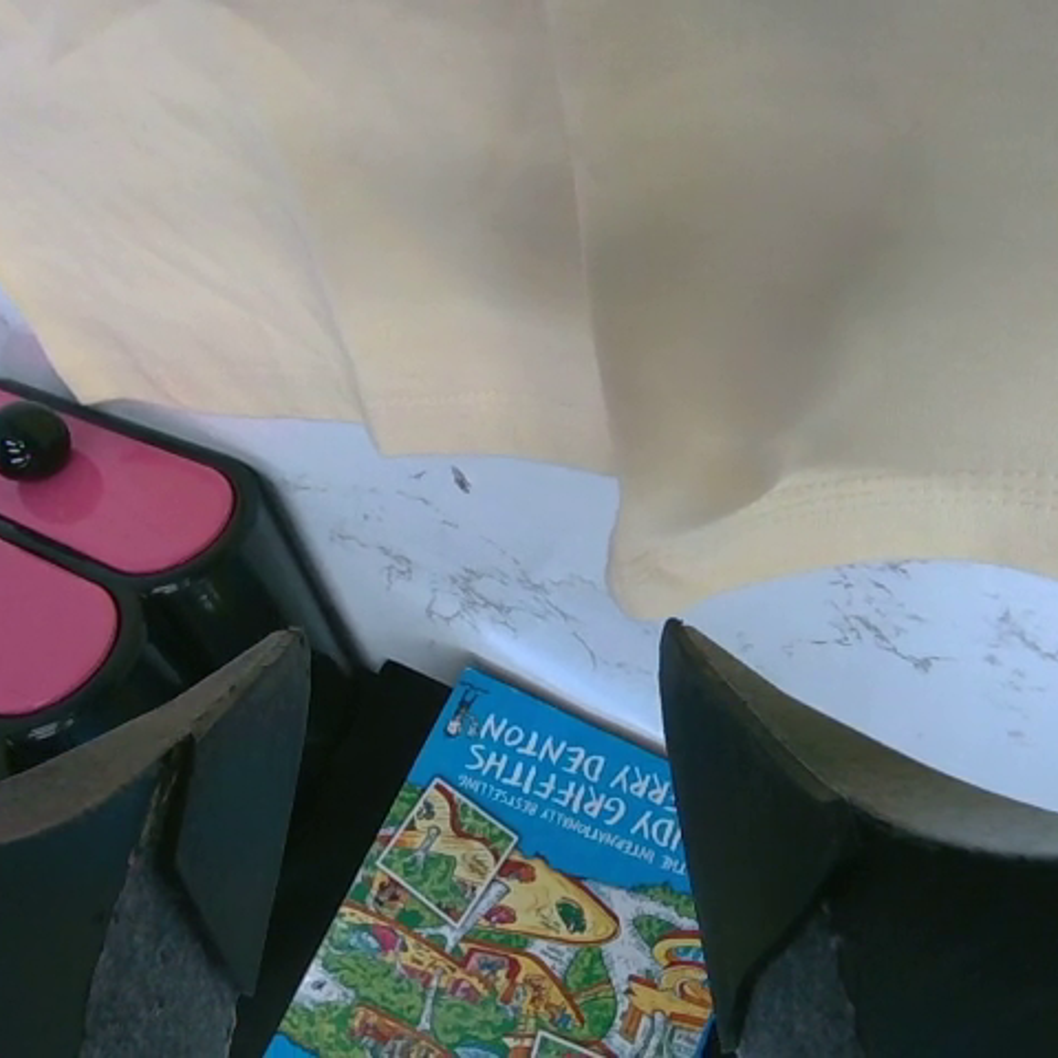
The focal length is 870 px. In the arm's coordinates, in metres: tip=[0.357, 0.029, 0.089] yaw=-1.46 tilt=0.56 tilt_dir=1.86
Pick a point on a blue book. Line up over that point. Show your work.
Blue book: pixel (514, 924)
Going straight down, the gripper lands at: (665, 377)
Offset right in the picture ≈ 0.015 m, after correcting for the viewing angle (in raw pixels, the point is left of the landing spot)
Offset up in the picture ≈ -0.195 m
Picture right, in the arm's axes = (cos(yaw), sin(yaw)) = (cos(-1.46), sin(-1.46)) = (0.111, -0.994)
Picture up, in the arm's axes = (-sin(yaw), cos(yaw)) = (0.994, 0.111)
Move = offset right × picture right + offset up × picture up = 0.015 × (0.111, -0.994) + (-0.195) × (0.994, 0.111) = (-0.192, -0.037) m
Target = tip + move = (0.357, 0.029) + (-0.192, -0.037) = (0.165, -0.008) m
Length of the move = √((-0.192)² + (-0.037)²) = 0.196 m
Already lined up (within 0.02 m)? 0.196 ≥ 0.02, so no
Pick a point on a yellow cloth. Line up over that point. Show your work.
Yellow cloth: pixel (818, 270)
Going straight down, the gripper lands at: (665, 377)
Offset right in the picture ≈ 0.022 m
Offset up in the picture ≈ 0.037 m
Picture right, in the arm's axes = (cos(yaw), sin(yaw)) = (cos(-1.46), sin(-1.46)) = (0.111, -0.994)
Picture up, in the arm's axes = (-sin(yaw), cos(yaw)) = (0.994, 0.111)
Move = offset right × picture right + offset up × picture up = 0.022 × (0.111, -0.994) + 0.037 × (0.994, 0.111) = (0.039, -0.018) m
Target = tip + move = (0.357, 0.029) + (0.039, -0.018) = (0.396, 0.011) m
Length of the move = √(0.039² + (-0.018)²) = 0.043 m
Already lined up (within 0.02 m)? 0.043 ≥ 0.02, so no
